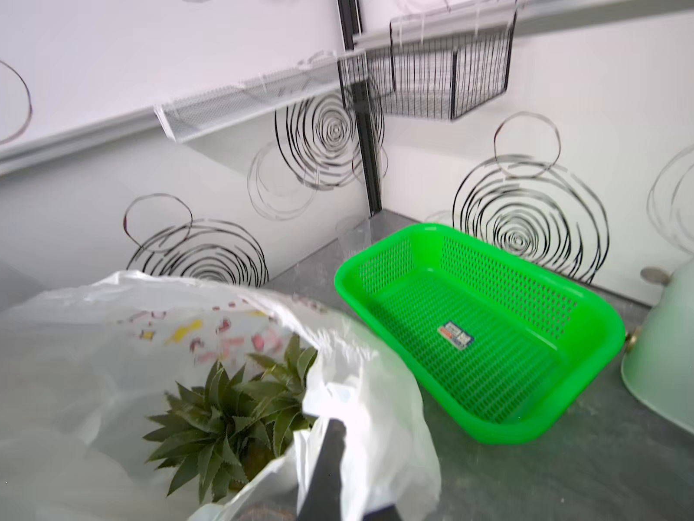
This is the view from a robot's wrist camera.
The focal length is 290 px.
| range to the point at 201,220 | 656 mm |
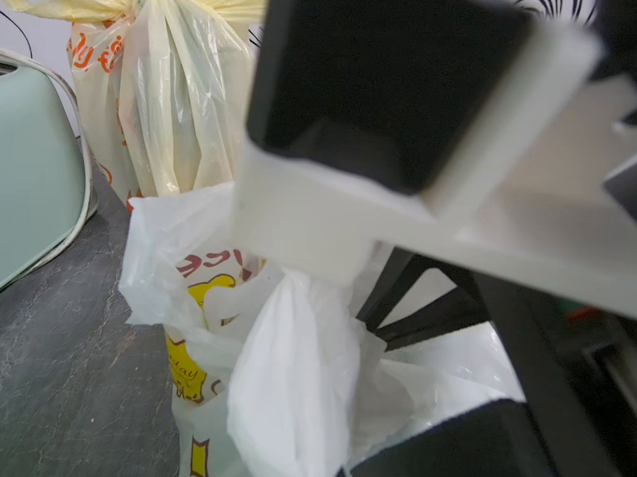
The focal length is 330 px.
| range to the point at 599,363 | 69 mm |
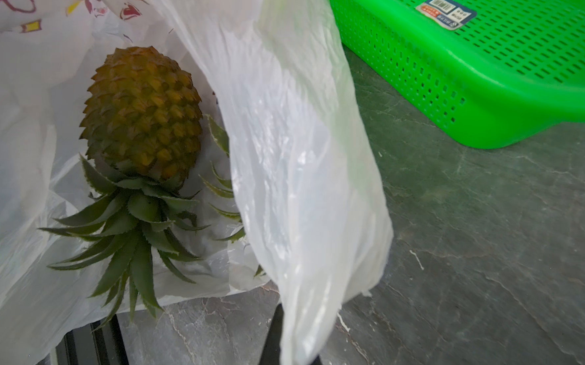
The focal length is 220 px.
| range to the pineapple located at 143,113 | 162 mm |
